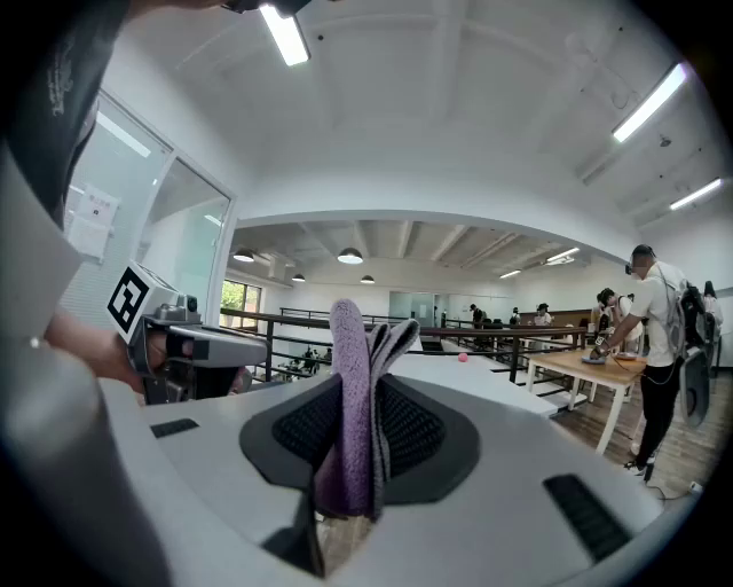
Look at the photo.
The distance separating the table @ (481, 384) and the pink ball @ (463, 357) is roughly 0.51 m.
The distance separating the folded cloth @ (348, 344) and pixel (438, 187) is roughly 2.23 m.
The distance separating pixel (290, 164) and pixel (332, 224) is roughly 2.80 m.
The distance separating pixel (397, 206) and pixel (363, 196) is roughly 0.41 m.
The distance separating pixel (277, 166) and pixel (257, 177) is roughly 0.37 m.
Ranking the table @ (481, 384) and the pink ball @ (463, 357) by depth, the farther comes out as the pink ball.
